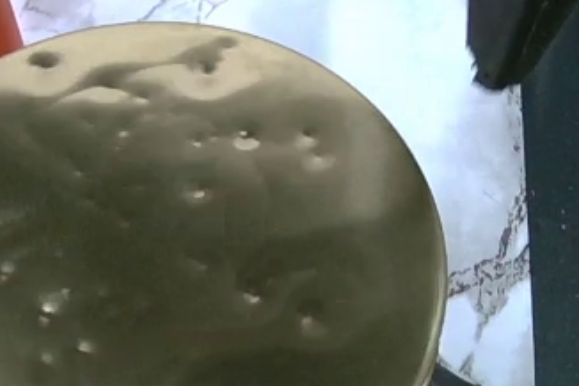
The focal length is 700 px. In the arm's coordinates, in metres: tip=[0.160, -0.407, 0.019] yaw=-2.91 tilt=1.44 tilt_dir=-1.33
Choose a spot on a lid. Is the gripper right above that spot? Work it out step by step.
Lid: pixel (141, 273)
Where the gripper would land: (168, 341)
Offset right in the picture: about 0.002 m
Offset up in the picture: about -0.019 m (measured in the arm's xy plane; from this camera angle, the point appears above the landing spot)
Picture right, in the arm's axes = (cos(yaw), sin(yaw)) = (cos(-2.91), sin(-2.91)) = (-0.973, -0.230)
Picture up, in the arm's axes = (-sin(yaw), cos(yaw)) = (0.230, -0.973)
Move = offset right * picture right + offset up * picture up = 0.002 * (-0.973, -0.230) + (-0.019) * (0.230, -0.973) = (-0.006, 0.018) m
Goal = tip + move = (0.160, -0.407) + (-0.006, 0.018) = (0.154, -0.389) m
Length of the move = sqrt((-0.006)^2 + 0.018^2) = 0.019 m
Lined up (within 0.02 m)? 0.019 < 0.02, so yes
